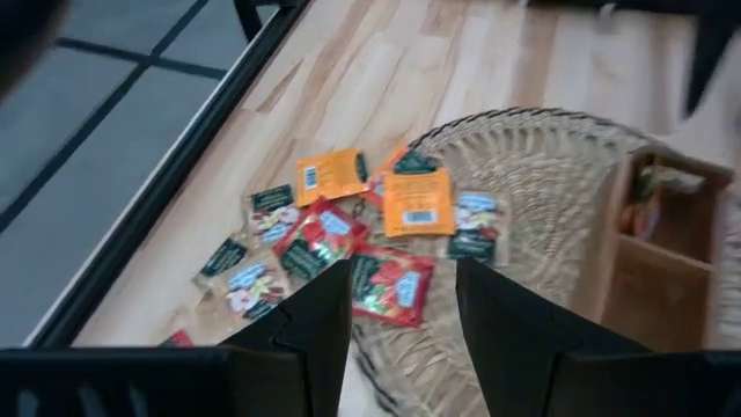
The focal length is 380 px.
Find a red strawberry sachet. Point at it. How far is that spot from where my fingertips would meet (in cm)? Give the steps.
Where the fingertips would meet: pixel (407, 277), depth ≈ 11.0 cm
Red strawberry sachet: pixel (391, 273), depth ≈ 33.4 cm
Forward = object depth - fingertip depth = 33.4 - 11.0 = 22.4 cm
Right of the fingertips ≈ 0.7 cm
Down from the fingertips ≈ 3.6 cm
Distance = √(forward² + right² + down²) = √(22.4² + 0.7² + 3.6²) = 22.7 cm
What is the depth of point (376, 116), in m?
0.442
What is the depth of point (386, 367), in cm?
29.8
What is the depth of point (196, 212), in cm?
39.3
